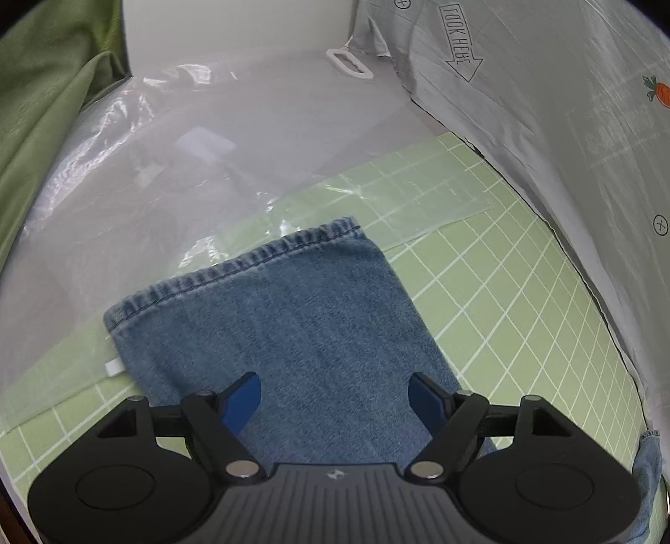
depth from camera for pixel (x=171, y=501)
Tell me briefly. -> It's about 4.5 centimeters away.
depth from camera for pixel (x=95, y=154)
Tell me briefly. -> It's about 21.7 centimeters away.
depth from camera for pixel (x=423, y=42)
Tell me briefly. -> It's about 35.1 centimeters away.
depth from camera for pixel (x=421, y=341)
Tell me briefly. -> It's about 23.7 centimeters away.
